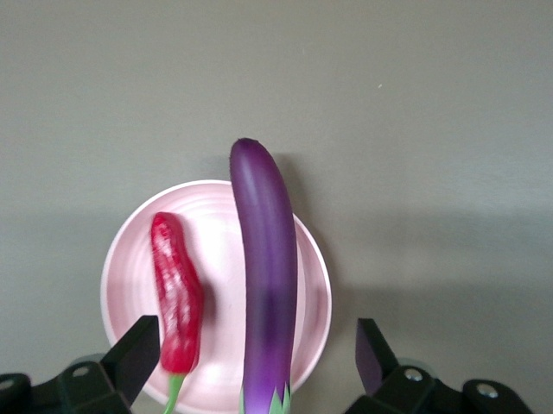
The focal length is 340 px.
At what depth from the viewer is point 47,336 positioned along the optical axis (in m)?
0.32

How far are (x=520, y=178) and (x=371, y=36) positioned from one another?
0.17 m

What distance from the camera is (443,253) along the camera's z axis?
27.2cm

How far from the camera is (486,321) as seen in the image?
267 mm

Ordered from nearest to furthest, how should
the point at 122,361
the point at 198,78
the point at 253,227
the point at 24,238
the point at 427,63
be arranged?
the point at 122,361
the point at 253,227
the point at 427,63
the point at 198,78
the point at 24,238

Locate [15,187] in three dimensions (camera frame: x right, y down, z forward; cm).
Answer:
(-26.1, -2.3, 32.9)

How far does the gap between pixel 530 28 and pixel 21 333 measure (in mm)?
530

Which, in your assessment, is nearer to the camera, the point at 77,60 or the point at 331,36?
the point at 331,36

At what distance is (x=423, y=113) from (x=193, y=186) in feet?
0.66

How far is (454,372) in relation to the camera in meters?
0.27

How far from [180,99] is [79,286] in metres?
0.20

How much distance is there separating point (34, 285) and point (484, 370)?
0.41 meters

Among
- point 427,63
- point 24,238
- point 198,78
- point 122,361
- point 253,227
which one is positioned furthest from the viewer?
point 24,238

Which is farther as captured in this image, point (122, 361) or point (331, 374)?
point (331, 374)

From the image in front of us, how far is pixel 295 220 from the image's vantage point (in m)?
0.26

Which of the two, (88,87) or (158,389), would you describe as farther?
(88,87)

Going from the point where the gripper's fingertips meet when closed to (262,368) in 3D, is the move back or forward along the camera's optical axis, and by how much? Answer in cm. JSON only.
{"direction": "forward", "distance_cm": 6.2}

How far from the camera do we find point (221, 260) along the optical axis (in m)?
0.29

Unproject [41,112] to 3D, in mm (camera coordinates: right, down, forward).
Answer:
(-234, -97, 326)

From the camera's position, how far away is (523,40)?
26.6 centimetres

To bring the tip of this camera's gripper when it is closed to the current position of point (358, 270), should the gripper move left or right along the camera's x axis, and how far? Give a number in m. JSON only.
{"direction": "right", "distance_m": 0.077}

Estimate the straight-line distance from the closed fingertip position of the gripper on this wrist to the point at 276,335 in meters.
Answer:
0.07

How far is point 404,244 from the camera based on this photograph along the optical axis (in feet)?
0.91

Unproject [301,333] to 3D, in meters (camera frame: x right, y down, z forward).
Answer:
(0.019, 0.101, 0.274)

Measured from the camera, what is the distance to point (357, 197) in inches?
11.14

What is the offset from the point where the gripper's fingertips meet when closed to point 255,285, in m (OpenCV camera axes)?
(-0.006, -0.012, 0.062)

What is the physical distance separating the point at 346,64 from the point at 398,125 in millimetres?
69
